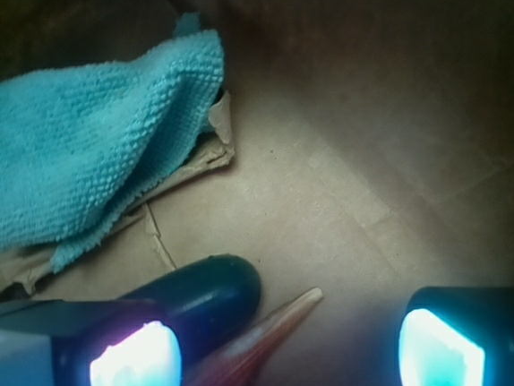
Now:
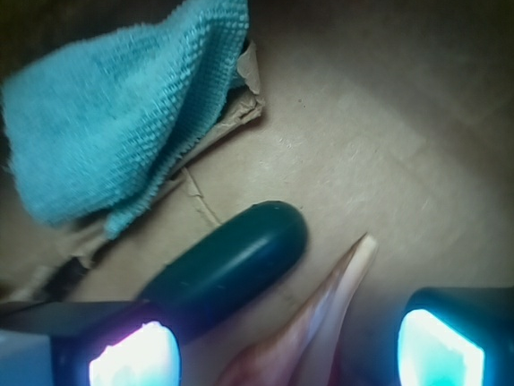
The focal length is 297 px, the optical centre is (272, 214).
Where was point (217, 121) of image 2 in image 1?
[183, 163]
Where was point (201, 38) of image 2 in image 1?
[171, 89]
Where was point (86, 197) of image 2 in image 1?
[33, 230]
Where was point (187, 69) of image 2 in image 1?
[152, 117]
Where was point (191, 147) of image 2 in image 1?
[153, 186]
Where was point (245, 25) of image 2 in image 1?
[219, 78]
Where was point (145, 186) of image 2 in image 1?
[99, 222]
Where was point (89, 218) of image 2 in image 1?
[35, 247]
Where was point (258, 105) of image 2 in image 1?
[227, 153]
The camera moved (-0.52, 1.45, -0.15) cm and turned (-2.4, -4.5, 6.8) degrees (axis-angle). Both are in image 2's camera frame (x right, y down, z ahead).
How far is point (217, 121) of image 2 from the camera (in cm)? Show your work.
In image 1: (183, 163)
Lens distortion: small
Corrected for the turn = (183, 163) rotated by (2.4, 4.5, -6.8) degrees = (201, 161)
Disparity in y = 161 − 121 = 40 px
Pixels from centre = 161 − 214 = -53 px
Depth = (focal length × move down − pixels from centre × move ahead) ÷ disparity = (297 × 1.45 − (-53) × (-0.15)) ÷ 40 = (430.65 − 7.95) ÷ 40 = 422.7 ÷ 40 = 10.6 cm
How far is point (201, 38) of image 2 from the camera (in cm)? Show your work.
In image 1: (171, 89)
Lens distortion: too large to triangulate
Depth ≈ 7.9 cm
